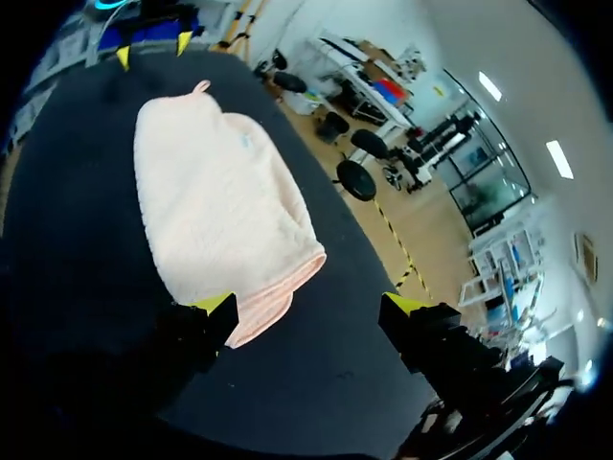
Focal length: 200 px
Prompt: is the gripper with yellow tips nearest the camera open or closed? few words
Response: Open, jaws apart

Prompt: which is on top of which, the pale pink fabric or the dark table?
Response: The pale pink fabric is on top of the dark table.

Prompt: In this picture, how far from the camera is the towel near (215, 206)? A rough figure will do.
Response: 23 cm

Prompt: The spot at pixel (237, 207) vs the spot at pixel (370, 226): is the first one farther from the camera? (yes/no)
Response: no

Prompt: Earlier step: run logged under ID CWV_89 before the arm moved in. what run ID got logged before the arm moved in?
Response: The run was logged under ID CWV_89.

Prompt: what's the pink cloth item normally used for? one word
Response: Drying

Prompt: Please tell me the depth of the spot at pixel (300, 159) as seen from the camera. A rough figure will do.
Response: 38 cm

